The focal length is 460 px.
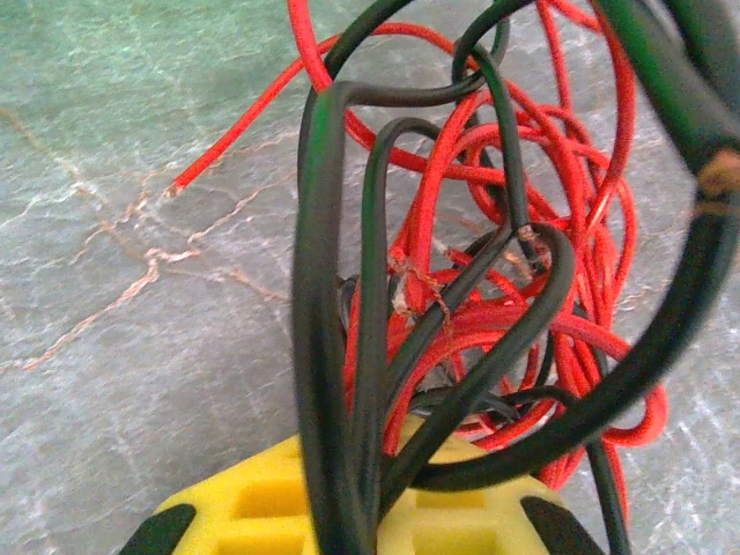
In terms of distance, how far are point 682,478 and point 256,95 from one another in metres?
0.197

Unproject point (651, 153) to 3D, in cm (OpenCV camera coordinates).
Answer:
(12.2, -5.3, 19.1)

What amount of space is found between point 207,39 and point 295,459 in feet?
0.454

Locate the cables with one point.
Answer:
[463, 300]

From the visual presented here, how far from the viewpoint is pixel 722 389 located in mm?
171

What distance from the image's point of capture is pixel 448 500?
0.209 feet

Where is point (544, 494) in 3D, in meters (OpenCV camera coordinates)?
(0.025, 0.030, 0.064)

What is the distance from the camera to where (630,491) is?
0.151m

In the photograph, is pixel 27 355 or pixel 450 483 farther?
pixel 27 355

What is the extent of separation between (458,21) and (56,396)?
0.617 feet

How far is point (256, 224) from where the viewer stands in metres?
0.139

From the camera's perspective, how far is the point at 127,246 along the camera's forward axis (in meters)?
0.128

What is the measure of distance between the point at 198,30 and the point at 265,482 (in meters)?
0.144

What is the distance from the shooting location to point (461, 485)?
2.38 inches

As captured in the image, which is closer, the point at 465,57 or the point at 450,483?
the point at 450,483

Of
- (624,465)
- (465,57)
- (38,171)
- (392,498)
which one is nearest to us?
(392,498)

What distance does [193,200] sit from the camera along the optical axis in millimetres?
136

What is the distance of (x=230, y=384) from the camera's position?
127mm
